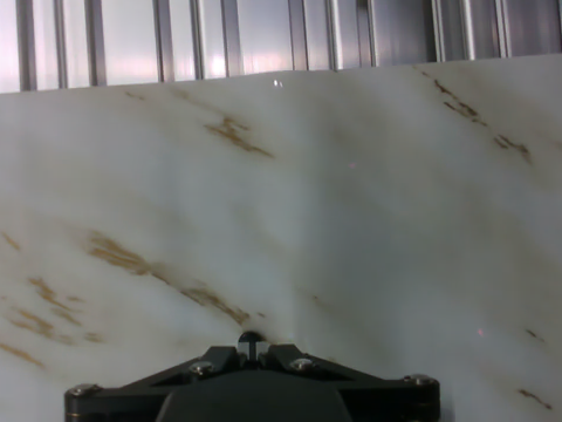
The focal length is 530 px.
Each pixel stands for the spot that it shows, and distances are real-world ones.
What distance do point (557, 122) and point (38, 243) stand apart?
0.309m

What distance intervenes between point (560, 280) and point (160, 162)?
24.1 centimetres

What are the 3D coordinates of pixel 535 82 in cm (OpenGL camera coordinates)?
(15.0, 7.6, -31.8)

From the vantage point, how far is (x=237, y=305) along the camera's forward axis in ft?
0.991

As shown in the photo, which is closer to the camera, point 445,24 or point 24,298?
point 24,298

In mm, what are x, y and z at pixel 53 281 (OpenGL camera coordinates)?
(-129, -40, -296)

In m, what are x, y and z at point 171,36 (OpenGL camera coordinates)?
(-0.064, 0.102, -0.308)

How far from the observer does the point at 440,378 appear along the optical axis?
0.308 m

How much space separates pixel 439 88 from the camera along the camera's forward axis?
0.314 metres

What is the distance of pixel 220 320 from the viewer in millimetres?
301

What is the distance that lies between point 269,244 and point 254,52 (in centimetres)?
11.3

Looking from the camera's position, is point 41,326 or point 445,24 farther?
point 445,24

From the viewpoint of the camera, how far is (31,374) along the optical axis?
294 mm

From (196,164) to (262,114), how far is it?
1.91 inches

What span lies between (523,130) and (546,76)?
0.035m

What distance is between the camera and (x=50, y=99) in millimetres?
300

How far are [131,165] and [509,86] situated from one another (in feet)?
0.741

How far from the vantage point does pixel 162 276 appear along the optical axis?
0.300 m

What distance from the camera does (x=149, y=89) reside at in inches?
11.93

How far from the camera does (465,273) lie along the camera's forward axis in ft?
1.021

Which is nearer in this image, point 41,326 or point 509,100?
point 41,326
